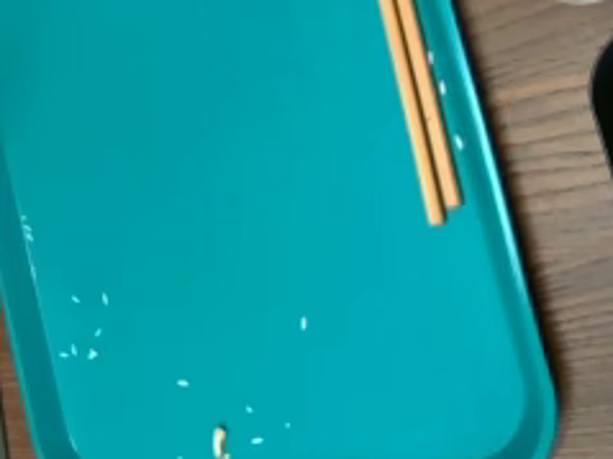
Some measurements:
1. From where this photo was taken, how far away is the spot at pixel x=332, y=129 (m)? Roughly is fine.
approx. 0.38 meters
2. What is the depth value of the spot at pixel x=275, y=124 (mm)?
approx. 395 millimeters
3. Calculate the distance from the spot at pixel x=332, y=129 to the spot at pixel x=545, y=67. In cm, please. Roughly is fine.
approx. 10 centimeters
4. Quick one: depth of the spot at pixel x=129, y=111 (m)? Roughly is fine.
approx. 0.44 meters
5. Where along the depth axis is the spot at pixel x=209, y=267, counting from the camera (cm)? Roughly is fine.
approx. 42 centimeters
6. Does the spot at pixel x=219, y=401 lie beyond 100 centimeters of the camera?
no
